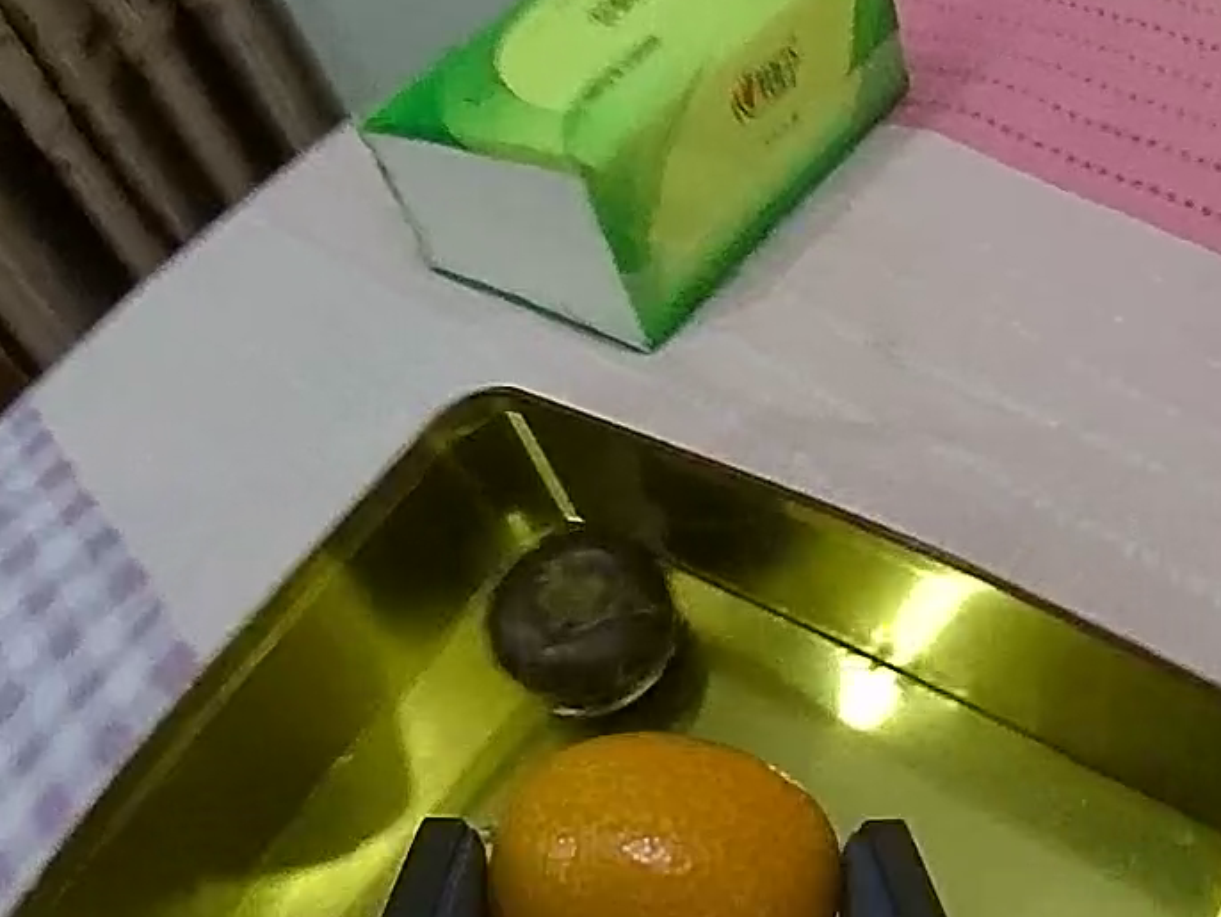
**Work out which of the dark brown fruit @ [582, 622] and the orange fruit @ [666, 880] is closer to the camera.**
The orange fruit.

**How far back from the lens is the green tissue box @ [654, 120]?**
About 0.25 meters.

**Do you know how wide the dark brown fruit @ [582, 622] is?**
About 0.04 meters.

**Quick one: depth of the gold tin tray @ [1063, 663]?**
About 0.16 meters.

